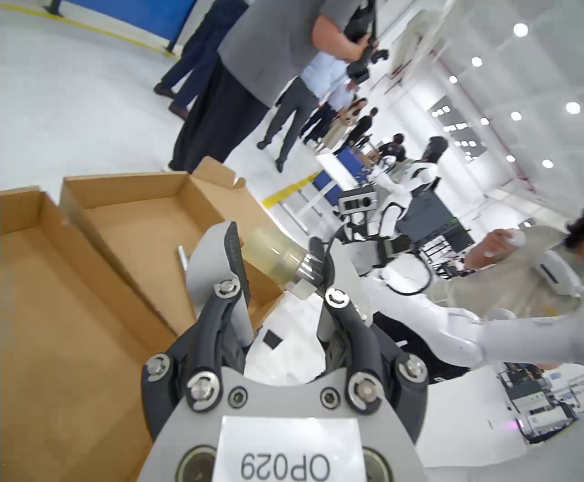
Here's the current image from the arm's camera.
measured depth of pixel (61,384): 8 inches.
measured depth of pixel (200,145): 44 inches.
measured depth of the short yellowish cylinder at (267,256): 4 inches.
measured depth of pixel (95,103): 52 inches.
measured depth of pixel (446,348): 19 inches.
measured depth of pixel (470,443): 87 inches.
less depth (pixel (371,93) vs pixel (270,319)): Pixel (270,319).
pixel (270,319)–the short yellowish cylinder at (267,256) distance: 15 inches.
